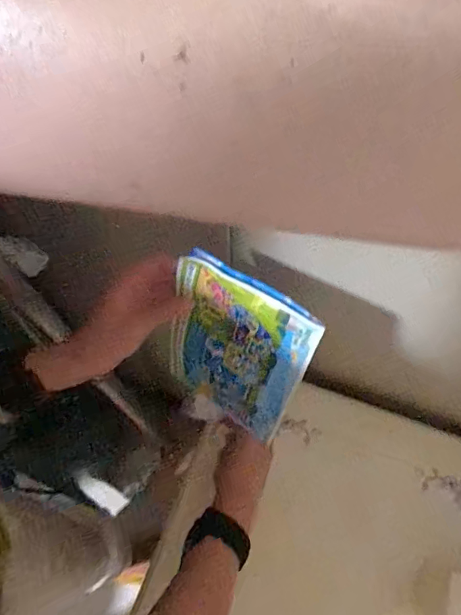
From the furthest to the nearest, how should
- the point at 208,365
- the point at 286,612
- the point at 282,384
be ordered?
1. the point at 286,612
2. the point at 208,365
3. the point at 282,384

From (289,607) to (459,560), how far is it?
21.7 centimetres

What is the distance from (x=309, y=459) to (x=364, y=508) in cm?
9.4

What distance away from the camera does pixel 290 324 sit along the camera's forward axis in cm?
36.5

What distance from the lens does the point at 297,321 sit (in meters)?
0.360

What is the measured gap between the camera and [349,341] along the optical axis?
573 millimetres

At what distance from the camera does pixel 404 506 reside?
598 mm

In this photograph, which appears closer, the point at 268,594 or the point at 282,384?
the point at 282,384

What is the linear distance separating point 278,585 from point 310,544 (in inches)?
2.37

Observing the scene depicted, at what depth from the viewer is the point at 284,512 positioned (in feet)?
2.036

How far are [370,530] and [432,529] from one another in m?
0.078

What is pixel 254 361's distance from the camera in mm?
418

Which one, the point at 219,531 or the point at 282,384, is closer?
the point at 282,384

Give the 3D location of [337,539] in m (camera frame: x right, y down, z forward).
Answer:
(0.142, 0.302, 0.600)

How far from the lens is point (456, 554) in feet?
1.828

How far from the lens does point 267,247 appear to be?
43.2cm

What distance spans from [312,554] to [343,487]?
0.296 feet

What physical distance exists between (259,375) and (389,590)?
35.1 cm

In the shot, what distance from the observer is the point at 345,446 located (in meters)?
0.634

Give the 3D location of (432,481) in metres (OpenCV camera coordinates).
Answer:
(0.275, 0.234, 0.600)

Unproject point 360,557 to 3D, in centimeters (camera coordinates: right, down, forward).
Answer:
(16.9, 31.7, 58.4)

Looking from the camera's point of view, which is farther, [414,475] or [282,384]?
[414,475]

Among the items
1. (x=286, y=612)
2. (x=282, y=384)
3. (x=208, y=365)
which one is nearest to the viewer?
(x=282, y=384)
